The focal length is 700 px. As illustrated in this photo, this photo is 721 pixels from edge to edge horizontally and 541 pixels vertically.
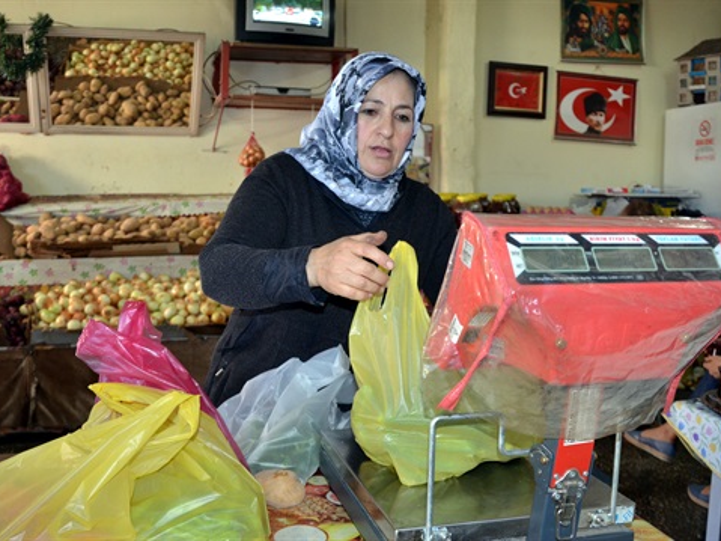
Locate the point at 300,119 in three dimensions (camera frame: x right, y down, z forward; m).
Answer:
(-0.44, -1.10, 5.13)

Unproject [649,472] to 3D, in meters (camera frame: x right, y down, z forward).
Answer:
(1.43, 1.00, 3.54)

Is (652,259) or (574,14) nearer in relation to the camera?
(652,259)

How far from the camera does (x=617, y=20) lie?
18.9 ft

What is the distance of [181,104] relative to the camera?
4.54m

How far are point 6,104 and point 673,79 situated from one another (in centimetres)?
518

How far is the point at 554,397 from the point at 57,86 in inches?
169

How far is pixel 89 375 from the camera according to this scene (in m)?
3.67

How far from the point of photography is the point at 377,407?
45.0 inches

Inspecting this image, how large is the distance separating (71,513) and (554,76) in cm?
552

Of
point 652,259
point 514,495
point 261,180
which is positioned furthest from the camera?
point 261,180

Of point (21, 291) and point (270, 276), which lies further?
point (21, 291)

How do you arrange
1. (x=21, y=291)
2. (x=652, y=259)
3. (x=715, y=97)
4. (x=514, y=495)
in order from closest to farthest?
(x=652, y=259) < (x=514, y=495) < (x=21, y=291) < (x=715, y=97)

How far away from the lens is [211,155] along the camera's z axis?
4.92 metres

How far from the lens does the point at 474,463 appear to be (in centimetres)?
111

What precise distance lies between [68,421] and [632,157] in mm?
4830

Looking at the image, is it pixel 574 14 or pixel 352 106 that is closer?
pixel 352 106

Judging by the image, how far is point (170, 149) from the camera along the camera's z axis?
484 centimetres

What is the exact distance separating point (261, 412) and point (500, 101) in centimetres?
469

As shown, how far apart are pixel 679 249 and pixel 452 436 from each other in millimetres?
478

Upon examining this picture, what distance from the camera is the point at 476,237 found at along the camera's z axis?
73 centimetres

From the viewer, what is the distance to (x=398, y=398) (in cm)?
114

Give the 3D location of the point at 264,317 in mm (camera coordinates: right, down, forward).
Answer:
(-226, 110, 1636)
